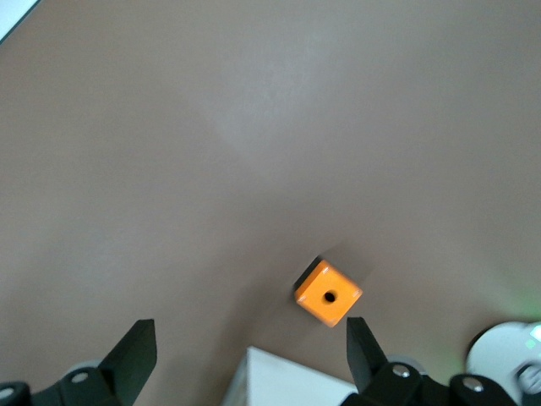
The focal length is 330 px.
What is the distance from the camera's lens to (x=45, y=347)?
1.872ft

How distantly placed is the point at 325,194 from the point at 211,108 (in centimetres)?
23.4

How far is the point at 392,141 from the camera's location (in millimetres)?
546

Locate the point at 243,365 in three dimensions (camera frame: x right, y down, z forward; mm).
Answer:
(-50, 281, 566)

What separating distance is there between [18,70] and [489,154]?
2.548ft

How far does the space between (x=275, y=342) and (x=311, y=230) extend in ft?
0.707

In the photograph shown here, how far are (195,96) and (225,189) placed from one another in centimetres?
15.4

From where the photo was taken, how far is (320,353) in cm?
60.0

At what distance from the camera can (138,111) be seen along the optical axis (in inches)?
20.42

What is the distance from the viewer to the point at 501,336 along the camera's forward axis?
589 millimetres

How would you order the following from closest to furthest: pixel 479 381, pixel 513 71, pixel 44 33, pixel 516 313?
1. pixel 479 381
2. pixel 44 33
3. pixel 513 71
4. pixel 516 313

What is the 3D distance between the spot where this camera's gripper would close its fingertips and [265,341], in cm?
46.6

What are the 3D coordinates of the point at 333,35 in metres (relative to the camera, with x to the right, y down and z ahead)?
(0.096, -0.267, 0.515)

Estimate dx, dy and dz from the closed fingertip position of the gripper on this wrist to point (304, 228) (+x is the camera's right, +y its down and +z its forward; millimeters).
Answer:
(66, -18, 398)

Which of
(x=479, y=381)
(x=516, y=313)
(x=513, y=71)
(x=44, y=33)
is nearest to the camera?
(x=479, y=381)

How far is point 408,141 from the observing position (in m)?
0.548

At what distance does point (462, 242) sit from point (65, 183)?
0.688m

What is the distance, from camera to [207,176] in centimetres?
54.0

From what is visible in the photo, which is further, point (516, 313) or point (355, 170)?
point (516, 313)

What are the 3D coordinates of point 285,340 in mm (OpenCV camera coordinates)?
(23, 247, 592)

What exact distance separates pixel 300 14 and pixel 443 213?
409mm

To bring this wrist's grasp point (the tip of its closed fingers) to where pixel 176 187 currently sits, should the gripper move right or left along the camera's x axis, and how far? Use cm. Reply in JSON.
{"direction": "left", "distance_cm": 14.8}

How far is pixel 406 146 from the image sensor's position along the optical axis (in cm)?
54.9

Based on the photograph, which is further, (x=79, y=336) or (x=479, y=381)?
(x=79, y=336)

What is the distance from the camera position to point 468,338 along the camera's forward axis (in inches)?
24.02

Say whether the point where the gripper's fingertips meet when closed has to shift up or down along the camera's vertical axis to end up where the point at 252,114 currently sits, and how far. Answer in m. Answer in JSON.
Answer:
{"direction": "up", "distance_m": 0.205}

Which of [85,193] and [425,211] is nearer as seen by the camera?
[85,193]
